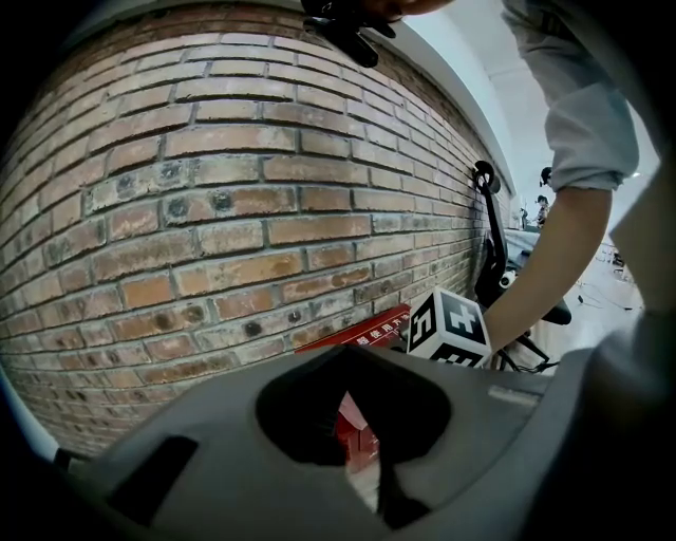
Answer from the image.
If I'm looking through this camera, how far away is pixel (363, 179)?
0.346 m
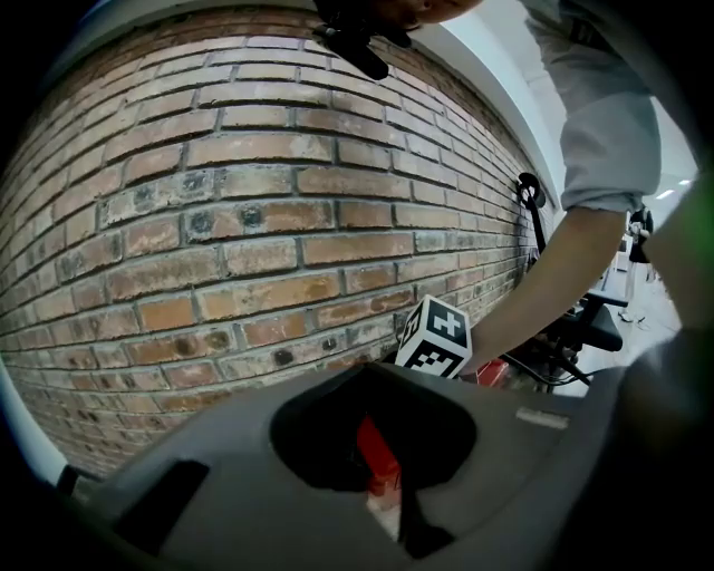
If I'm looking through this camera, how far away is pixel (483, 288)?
0.573 m
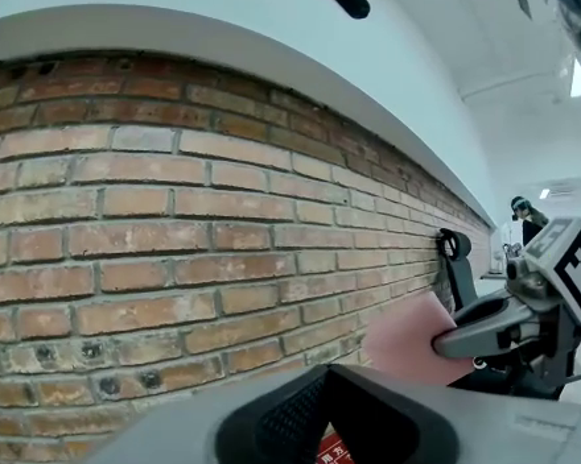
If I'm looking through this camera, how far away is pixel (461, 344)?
0.127 m
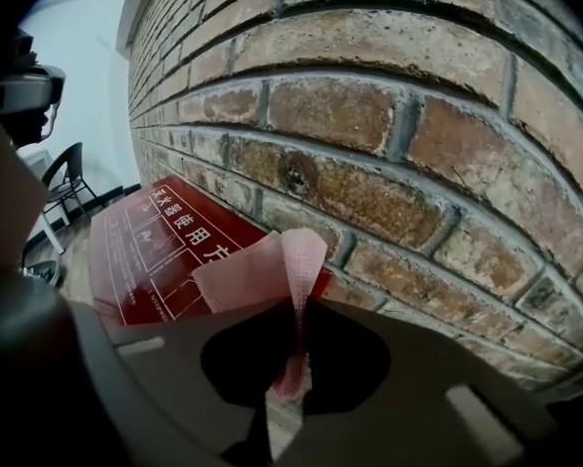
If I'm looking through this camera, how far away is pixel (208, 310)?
0.117 m
